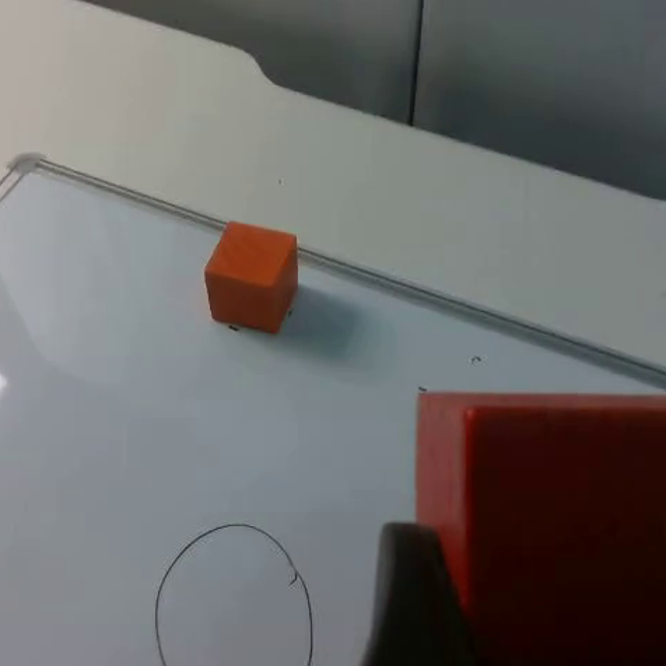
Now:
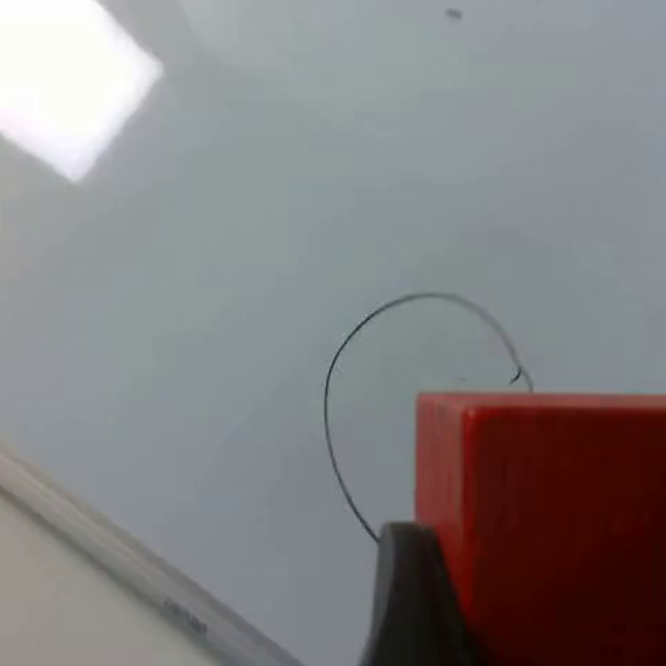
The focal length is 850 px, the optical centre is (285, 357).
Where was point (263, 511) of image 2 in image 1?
out of view
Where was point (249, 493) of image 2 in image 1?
out of view
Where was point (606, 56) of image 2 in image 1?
[314, 376]
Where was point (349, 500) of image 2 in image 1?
out of view
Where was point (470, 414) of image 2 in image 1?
on the gripper
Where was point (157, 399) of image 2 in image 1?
[12, 643]
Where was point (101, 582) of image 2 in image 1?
out of view
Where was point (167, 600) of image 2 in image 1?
out of view
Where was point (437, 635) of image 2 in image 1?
on the gripper
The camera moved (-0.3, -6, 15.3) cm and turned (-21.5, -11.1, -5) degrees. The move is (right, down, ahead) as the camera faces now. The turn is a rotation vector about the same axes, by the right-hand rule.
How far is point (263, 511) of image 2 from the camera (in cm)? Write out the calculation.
In image 1: out of view, so can't triangulate
Depth: about 35.3 cm
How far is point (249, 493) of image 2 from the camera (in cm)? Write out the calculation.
In image 1: out of view, so can't triangulate
Depth: about 35.5 cm
